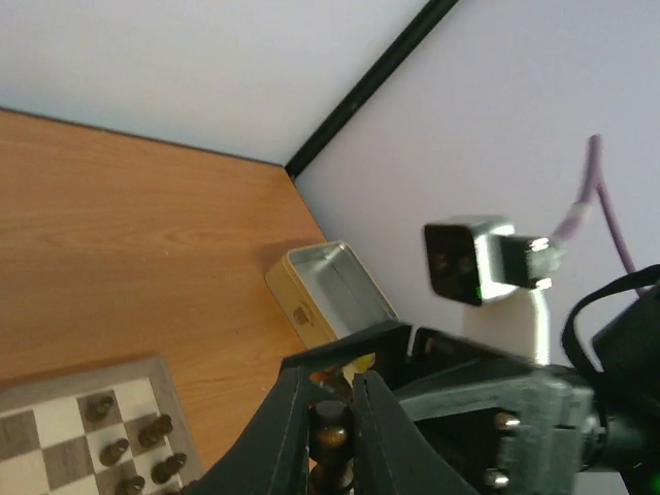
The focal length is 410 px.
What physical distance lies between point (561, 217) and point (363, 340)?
0.559 meters

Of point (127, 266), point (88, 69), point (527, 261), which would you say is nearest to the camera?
point (527, 261)

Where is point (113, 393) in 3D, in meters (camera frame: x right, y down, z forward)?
(-0.186, 0.127, 0.350)

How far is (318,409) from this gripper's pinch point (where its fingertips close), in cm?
0.6

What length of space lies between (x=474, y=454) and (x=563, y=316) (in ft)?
1.864

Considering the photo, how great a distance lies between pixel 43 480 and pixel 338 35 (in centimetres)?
70.5

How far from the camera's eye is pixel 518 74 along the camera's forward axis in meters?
0.666

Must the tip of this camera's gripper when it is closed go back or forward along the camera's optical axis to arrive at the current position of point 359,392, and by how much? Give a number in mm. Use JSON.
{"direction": "back", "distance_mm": 17}

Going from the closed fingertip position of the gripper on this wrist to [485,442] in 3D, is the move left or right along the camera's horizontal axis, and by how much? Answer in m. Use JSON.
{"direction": "right", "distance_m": 0.060}

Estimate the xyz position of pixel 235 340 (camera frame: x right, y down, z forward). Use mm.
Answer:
(-115, 116, 509)

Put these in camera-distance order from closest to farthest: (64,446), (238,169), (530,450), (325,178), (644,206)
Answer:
(530,450), (64,446), (644,206), (238,169), (325,178)

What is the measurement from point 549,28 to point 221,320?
672 millimetres

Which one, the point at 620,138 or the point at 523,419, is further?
the point at 620,138

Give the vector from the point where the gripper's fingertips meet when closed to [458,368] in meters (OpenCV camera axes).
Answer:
(0.051, 0.013, 0.065)

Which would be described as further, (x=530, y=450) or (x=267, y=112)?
(x=267, y=112)

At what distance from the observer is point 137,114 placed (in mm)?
624

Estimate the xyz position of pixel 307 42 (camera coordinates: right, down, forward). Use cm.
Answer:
(-3.2, -34.4, 67.1)

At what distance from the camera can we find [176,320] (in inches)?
18.46

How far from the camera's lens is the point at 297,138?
875 millimetres

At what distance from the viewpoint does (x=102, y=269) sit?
17.54 inches

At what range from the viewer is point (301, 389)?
0.079 metres

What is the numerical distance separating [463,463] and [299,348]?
0.431m

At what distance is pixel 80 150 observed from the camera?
0.530 m

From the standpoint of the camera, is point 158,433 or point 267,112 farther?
point 267,112

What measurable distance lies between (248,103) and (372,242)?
35.9cm

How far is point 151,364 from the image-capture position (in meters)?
0.389

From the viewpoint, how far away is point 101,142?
0.565 m
